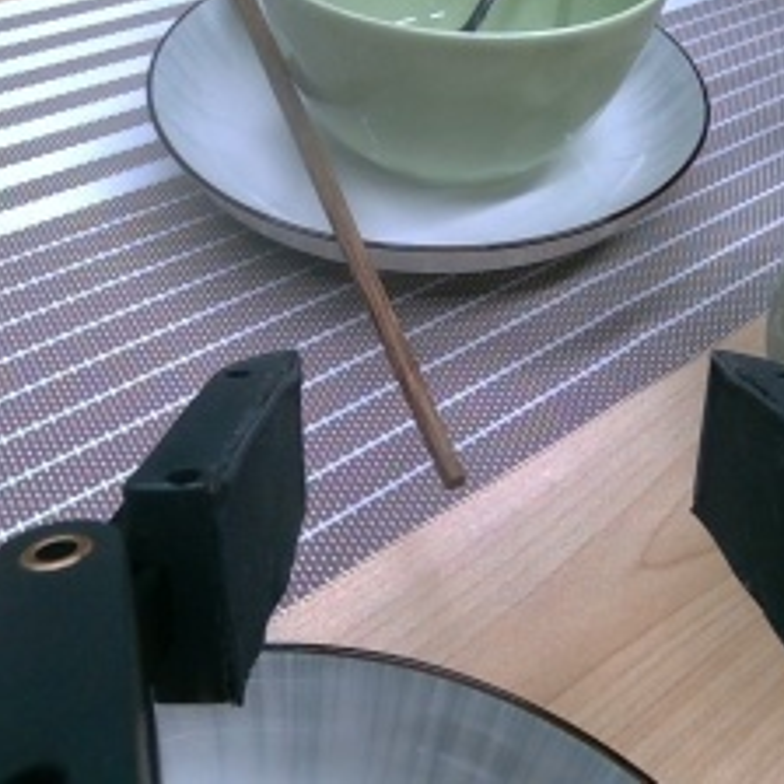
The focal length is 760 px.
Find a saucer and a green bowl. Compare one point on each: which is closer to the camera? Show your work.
Saucer: at (495, 218), depth ≈ 23.8 cm
Green bowl: at (453, 103), depth ≈ 19.6 cm
Depths: 19.6 < 23.8
Closer: green bowl
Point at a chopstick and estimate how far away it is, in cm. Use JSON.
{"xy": [309, 145], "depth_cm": 20.7}
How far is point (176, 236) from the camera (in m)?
0.24
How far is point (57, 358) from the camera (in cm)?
20.2
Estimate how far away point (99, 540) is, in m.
0.07
